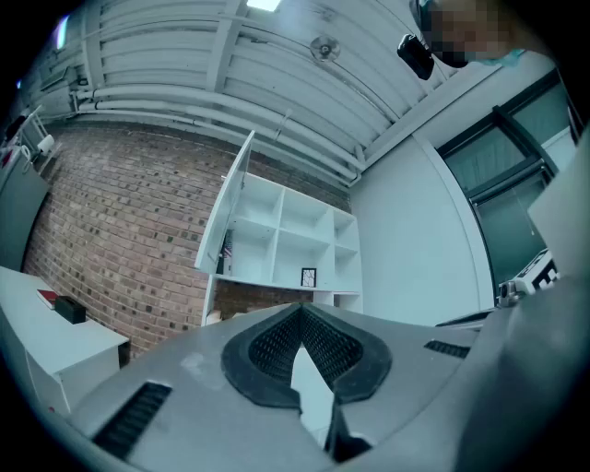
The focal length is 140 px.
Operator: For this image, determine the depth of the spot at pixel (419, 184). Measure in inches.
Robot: 39.1
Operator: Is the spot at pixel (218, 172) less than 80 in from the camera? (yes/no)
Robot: yes
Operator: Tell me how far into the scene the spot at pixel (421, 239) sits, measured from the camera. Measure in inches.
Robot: 36.1
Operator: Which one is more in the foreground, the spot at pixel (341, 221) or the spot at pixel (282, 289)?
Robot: spot at pixel (282, 289)
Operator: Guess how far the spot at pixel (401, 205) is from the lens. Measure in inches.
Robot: 44.9
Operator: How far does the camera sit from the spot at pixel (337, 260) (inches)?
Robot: 47.4
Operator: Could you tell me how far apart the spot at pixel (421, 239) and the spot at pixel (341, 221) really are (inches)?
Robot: 28.0
